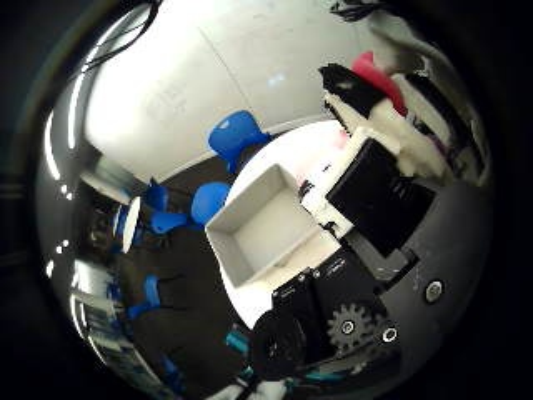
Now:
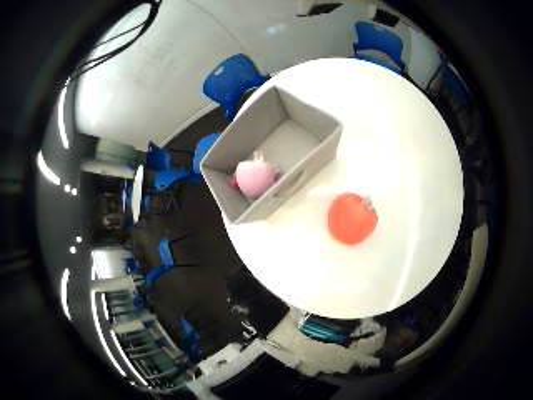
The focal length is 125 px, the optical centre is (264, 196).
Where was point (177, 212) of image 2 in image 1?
[167, 252]
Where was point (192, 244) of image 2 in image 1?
[180, 287]
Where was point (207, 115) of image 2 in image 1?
[208, 161]
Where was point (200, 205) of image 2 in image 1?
[193, 249]
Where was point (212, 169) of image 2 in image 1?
[215, 230]
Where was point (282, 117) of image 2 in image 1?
[281, 186]
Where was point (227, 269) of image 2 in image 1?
[217, 317]
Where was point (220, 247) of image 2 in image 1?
[210, 295]
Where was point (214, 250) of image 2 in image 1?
[203, 297]
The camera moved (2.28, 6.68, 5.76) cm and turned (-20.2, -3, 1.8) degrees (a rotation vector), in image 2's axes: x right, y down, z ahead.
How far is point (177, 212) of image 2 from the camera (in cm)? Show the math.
Same point in image 1: (167, 252)
Lens distortion: too large to triangulate
Depth by eye ≈ 206.0 cm
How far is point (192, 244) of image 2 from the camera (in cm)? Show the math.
Same point in image 1: (180, 287)
Lens distortion: too large to triangulate
Depth by eye ≈ 179.0 cm
